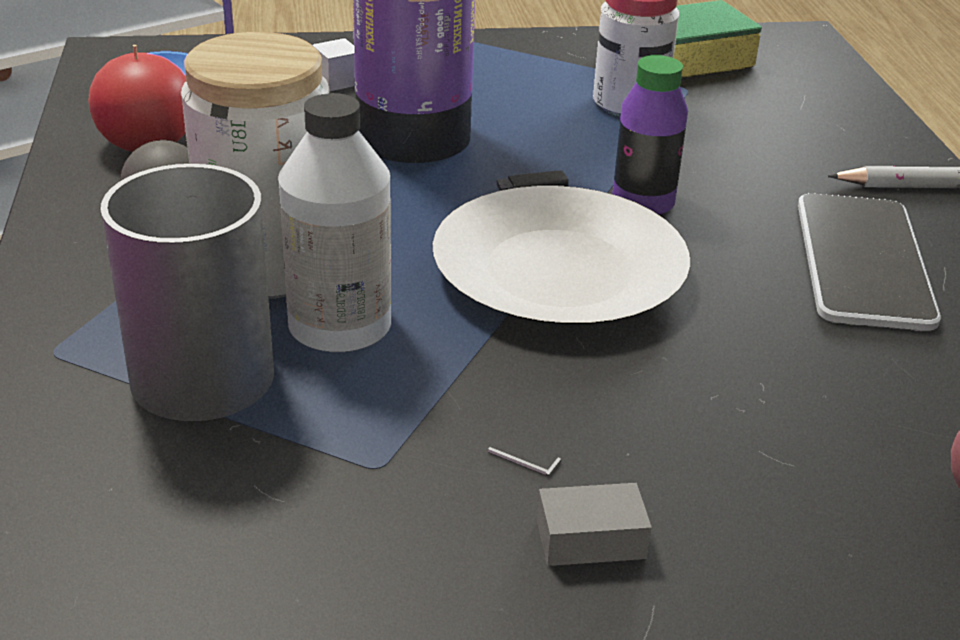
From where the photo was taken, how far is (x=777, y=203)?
900 millimetres

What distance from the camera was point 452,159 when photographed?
937mm

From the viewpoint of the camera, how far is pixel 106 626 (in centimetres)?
56.2

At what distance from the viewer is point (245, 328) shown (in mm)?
663

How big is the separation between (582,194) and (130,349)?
34.0 centimetres

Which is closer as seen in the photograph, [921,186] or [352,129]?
[352,129]

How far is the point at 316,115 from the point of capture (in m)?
0.667

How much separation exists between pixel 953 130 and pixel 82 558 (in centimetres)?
244.7

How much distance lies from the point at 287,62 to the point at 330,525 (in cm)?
27.2

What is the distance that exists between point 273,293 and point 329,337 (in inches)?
2.43

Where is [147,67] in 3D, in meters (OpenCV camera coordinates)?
(-0.238, -0.180, 0.894)

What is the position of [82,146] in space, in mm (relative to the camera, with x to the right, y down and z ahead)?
(-297, -130, 936)

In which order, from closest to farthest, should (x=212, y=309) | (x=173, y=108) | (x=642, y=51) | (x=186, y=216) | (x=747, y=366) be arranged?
(x=212, y=309) < (x=186, y=216) < (x=747, y=366) < (x=173, y=108) < (x=642, y=51)

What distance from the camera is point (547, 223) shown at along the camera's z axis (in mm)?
852

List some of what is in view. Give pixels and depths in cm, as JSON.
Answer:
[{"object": "phone", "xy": [866, 263], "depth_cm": 82.2}, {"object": "mug", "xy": [190, 289], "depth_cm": 63.1}]

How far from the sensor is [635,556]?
606 millimetres

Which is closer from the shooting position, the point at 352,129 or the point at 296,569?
the point at 296,569

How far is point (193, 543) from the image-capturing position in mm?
606
